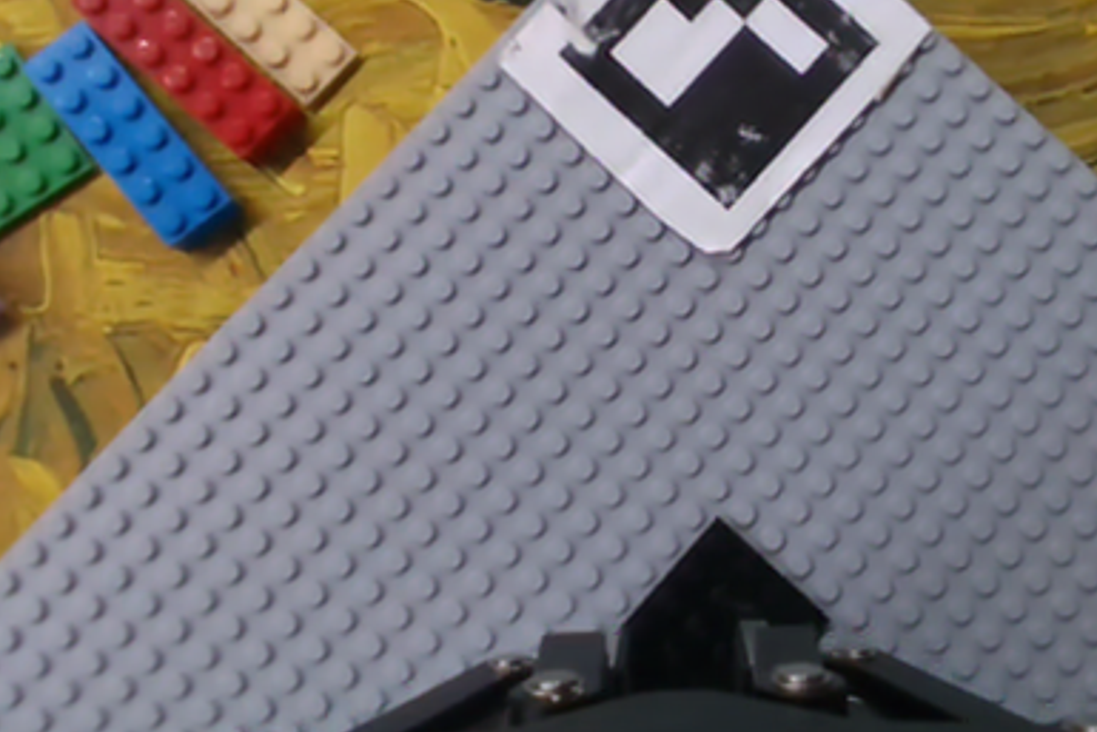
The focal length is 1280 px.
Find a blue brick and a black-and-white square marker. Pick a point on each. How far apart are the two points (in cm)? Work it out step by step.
Blue brick: at (86, 86), depth ≈ 26.7 cm
Black-and-white square marker: at (708, 46), depth ≈ 28.3 cm
Gap in the image plane ≈ 12.9 cm
Depth gap = 28.3 - 26.7 = 1.6 cm
Distance = √(gap in the image plane² + depth gap²) = √(12.9² + 1.6²) = 13.0 cm
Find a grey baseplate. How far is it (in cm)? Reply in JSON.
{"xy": [955, 388], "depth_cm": 28.2}
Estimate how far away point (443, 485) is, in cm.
27.5
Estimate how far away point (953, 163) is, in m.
0.285
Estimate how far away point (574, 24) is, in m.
0.282
